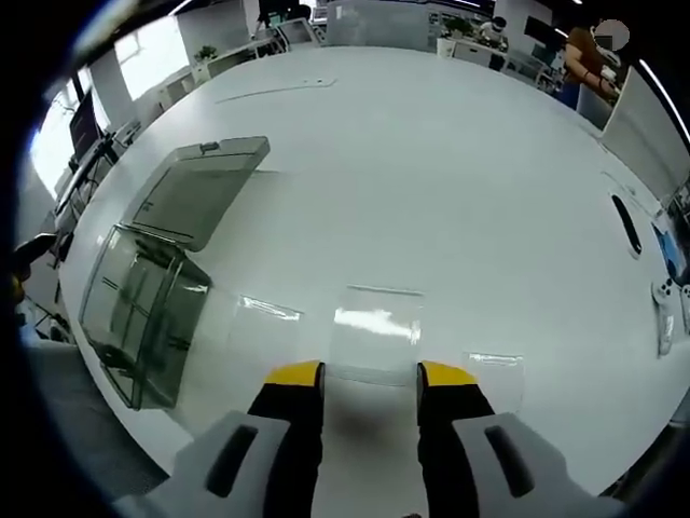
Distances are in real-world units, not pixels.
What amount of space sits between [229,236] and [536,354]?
25.7 cm

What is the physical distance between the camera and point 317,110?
266 millimetres

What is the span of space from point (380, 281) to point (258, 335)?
88mm

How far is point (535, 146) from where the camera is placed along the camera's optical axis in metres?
0.24

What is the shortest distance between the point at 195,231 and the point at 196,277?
0.03 m

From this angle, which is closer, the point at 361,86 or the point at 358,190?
the point at 358,190

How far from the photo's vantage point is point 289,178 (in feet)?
0.64

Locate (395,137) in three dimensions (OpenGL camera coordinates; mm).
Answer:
(35, 140, -225)

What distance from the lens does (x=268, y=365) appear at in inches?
4.78

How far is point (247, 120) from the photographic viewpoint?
27.2 centimetres

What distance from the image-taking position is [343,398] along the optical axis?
0.11 metres

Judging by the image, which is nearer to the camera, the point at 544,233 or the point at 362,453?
the point at 362,453

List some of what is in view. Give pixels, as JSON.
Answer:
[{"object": "smoky transparent fixture", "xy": [146, 302]}, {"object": "clear divider", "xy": [374, 337]}]

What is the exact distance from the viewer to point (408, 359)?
0.12 m

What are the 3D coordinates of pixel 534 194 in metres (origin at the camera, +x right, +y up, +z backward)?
(0.186, 0.075, -0.189)

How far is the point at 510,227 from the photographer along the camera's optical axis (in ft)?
0.55

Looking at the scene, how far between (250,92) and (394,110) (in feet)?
1.16

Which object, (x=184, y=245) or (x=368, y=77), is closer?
(x=184, y=245)
